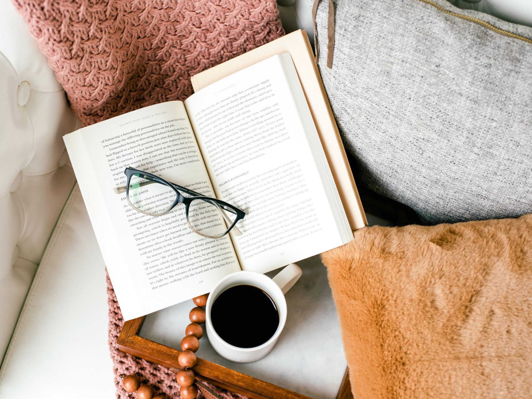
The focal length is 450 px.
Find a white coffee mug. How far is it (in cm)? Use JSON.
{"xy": [271, 291], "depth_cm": 46.7}
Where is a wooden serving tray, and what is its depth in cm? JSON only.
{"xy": [247, 380], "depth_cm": 48.2}
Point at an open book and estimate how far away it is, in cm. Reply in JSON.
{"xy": [222, 164], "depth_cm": 50.2}
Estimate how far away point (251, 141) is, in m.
0.489
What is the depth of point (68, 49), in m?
0.432
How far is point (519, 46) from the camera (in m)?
0.413
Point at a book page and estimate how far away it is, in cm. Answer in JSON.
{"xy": [137, 234], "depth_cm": 48.4}
